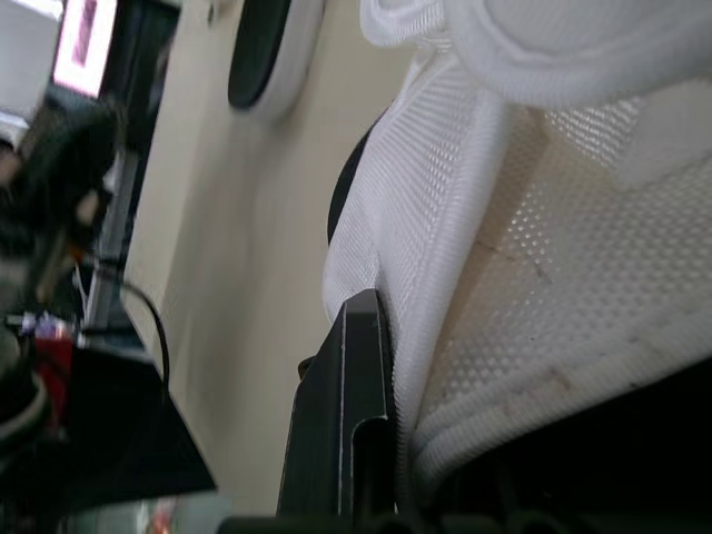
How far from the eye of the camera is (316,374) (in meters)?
0.06

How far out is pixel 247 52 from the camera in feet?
1.03

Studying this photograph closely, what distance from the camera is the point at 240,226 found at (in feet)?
1.14

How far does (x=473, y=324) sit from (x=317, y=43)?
282mm

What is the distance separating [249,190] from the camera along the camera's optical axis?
34.5cm

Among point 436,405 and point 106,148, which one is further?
point 106,148

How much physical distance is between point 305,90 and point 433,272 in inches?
10.39

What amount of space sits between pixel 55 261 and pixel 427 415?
0.24 m

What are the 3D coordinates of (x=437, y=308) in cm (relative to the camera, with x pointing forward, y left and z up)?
(6.3, -1.2, -0.5)

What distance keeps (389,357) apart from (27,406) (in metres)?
0.36

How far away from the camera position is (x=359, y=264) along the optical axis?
110 mm

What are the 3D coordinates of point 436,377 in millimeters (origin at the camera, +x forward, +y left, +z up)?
(62, -11, -15)

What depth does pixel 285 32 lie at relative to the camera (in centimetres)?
27.4

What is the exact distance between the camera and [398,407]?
2.34 inches

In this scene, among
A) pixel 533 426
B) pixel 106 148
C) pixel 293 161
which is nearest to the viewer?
pixel 533 426

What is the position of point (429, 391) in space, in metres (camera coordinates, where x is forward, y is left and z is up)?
(0.061, -0.010, -0.017)

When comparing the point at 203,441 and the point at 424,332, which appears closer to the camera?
the point at 424,332

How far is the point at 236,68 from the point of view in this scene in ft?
1.09

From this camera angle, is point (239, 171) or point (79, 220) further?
point (239, 171)

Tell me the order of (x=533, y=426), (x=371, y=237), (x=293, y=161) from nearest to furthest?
(x=533, y=426) → (x=371, y=237) → (x=293, y=161)

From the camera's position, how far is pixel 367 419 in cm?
5.5

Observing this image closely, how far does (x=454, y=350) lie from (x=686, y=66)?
0.198 feet

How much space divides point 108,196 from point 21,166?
0.124ft
